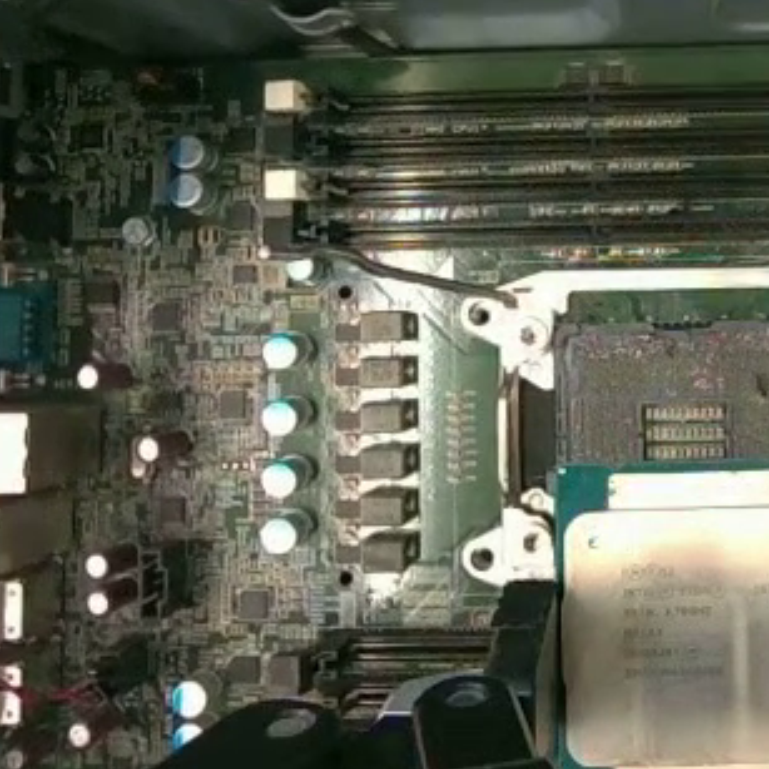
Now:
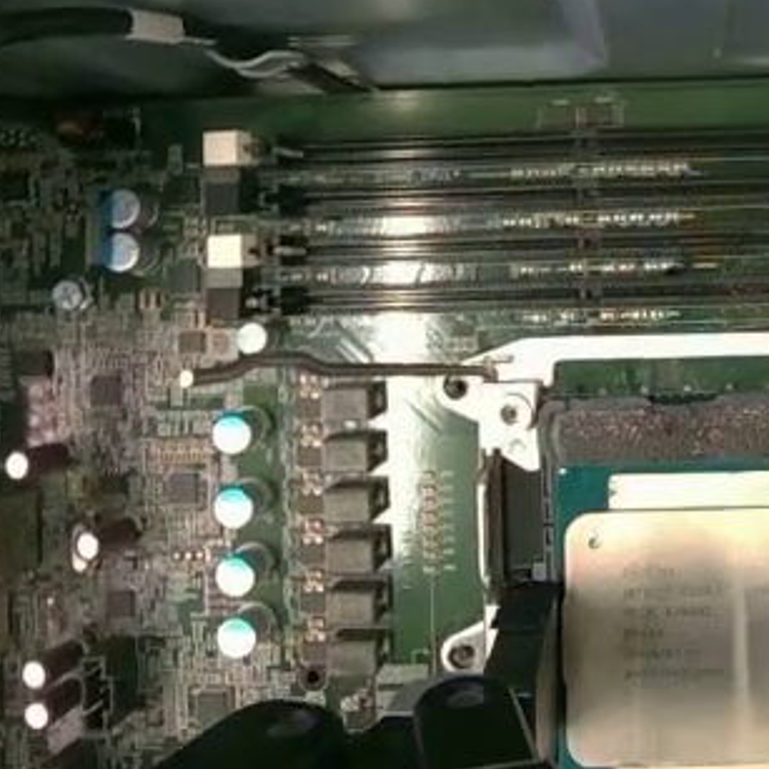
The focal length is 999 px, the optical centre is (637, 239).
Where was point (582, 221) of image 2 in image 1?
[594, 168]
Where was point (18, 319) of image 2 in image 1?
[89, 253]
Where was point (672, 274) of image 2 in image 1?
[673, 214]
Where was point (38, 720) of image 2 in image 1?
[100, 607]
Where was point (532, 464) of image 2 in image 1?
[547, 384]
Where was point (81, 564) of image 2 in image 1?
[140, 470]
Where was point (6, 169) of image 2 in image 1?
[83, 121]
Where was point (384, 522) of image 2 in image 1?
[413, 437]
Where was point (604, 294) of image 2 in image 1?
[614, 230]
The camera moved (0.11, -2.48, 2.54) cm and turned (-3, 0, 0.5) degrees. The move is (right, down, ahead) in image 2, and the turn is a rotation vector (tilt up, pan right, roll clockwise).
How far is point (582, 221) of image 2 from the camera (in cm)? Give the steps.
Match in image 1: (594, 168)
Lens distortion: small
Corrected for the turn = (594, 168) rotated by (3, 0, -0.5) degrees = (593, 116)
Shift in y = 116 − 221 = -105 px
Pixels from centre = 116 − 239 = -123 px
Depth = (focal length × move down − pixels from centre × move ahead) / shift = (999 × (-2.48) − (-123) × 2.54) / (-105) = (-2477.52 − (-312.42)) / (-105) = -2165.1 / (-105) = 20.6 cm
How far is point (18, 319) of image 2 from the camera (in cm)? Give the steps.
Match in image 1: (89, 253)
Lens distortion: too large to triangulate
Estimated depth ≈ 21.0 cm
